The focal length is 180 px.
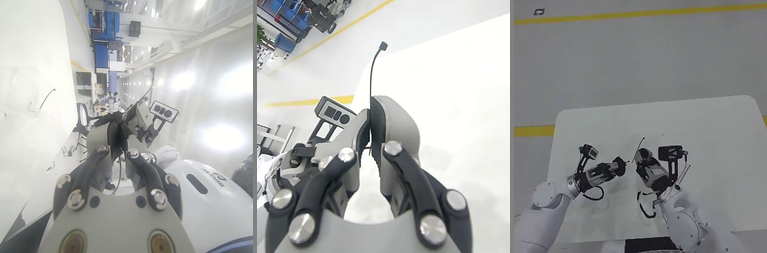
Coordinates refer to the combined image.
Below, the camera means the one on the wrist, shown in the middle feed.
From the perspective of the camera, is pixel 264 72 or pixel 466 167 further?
pixel 264 72

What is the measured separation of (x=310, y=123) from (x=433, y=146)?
7.552 feet

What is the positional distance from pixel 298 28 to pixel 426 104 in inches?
211.82

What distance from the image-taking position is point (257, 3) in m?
3.756

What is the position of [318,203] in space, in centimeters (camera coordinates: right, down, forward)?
(-2.6, 2.9, 6.9)

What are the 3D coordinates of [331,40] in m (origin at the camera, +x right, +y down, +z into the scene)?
(-1.040, -1.715, 3.177)

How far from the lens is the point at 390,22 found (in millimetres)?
2051

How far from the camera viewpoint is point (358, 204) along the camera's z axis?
0.432 meters

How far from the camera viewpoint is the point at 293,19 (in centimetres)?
416.8

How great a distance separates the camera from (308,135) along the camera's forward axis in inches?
89.94

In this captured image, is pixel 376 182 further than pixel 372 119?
Yes

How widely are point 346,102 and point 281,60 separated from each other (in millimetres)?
4395

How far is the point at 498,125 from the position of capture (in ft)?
1.021

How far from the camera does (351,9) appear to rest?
3145 mm

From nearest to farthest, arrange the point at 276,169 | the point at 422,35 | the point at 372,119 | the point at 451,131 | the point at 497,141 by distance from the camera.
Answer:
the point at 372,119, the point at 276,169, the point at 497,141, the point at 451,131, the point at 422,35

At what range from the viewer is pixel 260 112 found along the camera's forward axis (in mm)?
4240

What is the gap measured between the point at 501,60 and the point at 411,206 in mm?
388
